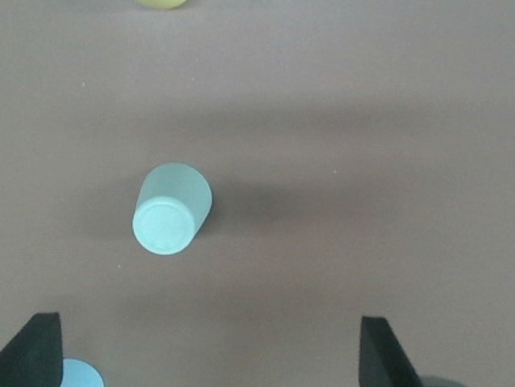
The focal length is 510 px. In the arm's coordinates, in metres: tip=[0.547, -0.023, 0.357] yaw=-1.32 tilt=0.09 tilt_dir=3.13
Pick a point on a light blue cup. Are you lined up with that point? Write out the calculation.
Light blue cup: pixel (174, 197)
Where the gripper would land: (243, 130)
Gap right in the image ≈ -0.059 m
Gap up in the image ≈ -0.047 m
Image right, in the arm's axes = (cos(yaw), sin(yaw)) = (cos(-1.32), sin(-1.32)) = (0.248, -0.969)
Image up, in the arm's axes = (-sin(yaw), cos(yaw)) = (0.969, 0.248)
Move = gap right * image right + gap up * image up = -0.059 * (0.248, -0.969) + (-0.047) * (0.969, 0.248) = (-0.060, 0.046) m
New position = tip + move = (0.547, -0.023) + (-0.060, 0.046) = (0.487, 0.023) m
Length of the move = sqrt((-0.060)^2 + 0.046^2) = 0.076 m
Lined up (within 0.02 m)? 0.076 >= 0.02, so no
